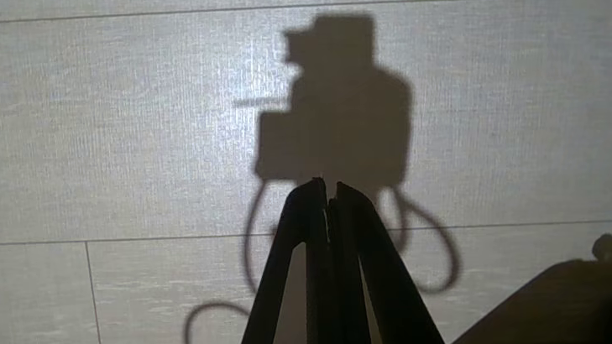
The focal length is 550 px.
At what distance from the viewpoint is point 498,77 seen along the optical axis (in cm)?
48.9

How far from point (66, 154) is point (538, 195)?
431 millimetres

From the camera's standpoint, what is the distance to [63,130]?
1.583ft

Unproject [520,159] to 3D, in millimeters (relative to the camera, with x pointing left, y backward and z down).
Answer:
(-192, -501, -10)

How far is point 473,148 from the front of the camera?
49.8cm

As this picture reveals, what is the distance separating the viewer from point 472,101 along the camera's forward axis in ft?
1.612

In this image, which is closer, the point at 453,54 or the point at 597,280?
the point at 453,54

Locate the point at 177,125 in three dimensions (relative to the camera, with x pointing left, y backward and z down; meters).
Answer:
(0.115, -0.485, -0.041)

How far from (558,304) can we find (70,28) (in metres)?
0.514

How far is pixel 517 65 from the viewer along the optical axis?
487 mm

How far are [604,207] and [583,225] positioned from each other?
0.079ft

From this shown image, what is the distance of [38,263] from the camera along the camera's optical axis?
50.0cm

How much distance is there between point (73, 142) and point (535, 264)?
0.442m

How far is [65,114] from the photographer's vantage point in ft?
1.575

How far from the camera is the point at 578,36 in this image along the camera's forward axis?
0.485m

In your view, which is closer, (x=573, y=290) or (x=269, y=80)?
(x=269, y=80)

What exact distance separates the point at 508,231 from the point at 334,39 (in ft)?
0.777

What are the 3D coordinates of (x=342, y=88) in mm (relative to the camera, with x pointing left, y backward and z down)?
(-31, -486, -72)

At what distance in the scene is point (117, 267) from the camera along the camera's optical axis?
0.502 meters

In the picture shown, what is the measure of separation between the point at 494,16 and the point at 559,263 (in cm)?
23.5

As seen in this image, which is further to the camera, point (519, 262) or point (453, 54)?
point (519, 262)
